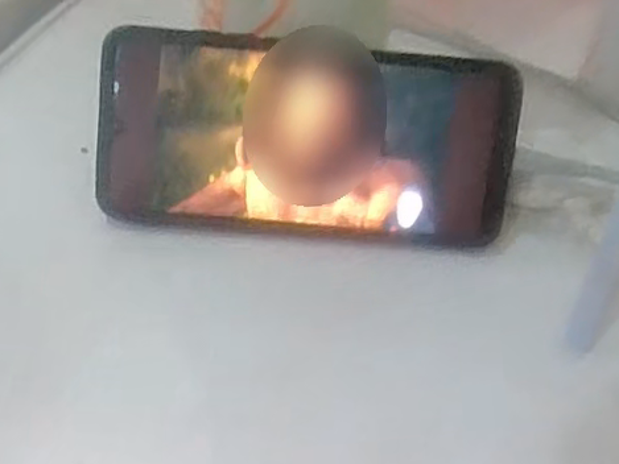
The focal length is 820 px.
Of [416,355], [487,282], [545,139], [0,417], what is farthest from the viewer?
[545,139]

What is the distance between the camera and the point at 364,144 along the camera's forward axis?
0.335 m

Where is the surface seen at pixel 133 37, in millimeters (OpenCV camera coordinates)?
(-70, -77, 323)

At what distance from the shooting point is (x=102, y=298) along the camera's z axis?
310 millimetres

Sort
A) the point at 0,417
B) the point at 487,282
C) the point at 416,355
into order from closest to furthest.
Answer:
the point at 0,417 < the point at 416,355 < the point at 487,282

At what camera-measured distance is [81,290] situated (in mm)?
312

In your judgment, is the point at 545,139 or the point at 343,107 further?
the point at 545,139

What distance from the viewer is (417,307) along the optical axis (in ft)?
1.068

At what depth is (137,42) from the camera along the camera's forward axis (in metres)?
0.324

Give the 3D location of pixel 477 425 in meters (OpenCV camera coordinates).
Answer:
(0.058, 0.067, 0.285)

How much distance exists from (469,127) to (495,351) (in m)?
0.094

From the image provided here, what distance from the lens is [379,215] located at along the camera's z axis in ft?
1.141

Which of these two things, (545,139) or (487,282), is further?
(545,139)

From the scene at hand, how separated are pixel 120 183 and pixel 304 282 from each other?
0.285 ft

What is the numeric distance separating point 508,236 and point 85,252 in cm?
18.4

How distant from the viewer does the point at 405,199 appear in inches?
13.66

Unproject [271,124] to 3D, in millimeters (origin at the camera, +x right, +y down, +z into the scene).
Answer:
(-16, -45, 339)

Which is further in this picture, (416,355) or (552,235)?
(552,235)

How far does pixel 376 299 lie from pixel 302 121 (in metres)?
0.079

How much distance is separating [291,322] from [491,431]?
0.083 m

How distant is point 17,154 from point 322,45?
0.152 metres

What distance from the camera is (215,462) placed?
261 millimetres

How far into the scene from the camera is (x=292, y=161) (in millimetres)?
341
